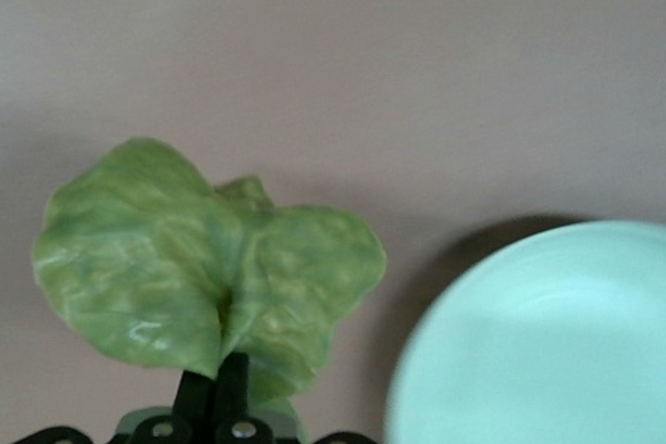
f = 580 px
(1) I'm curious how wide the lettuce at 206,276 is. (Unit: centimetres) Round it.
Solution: 8 cm or so.
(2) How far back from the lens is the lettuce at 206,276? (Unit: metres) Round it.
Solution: 0.15 m.
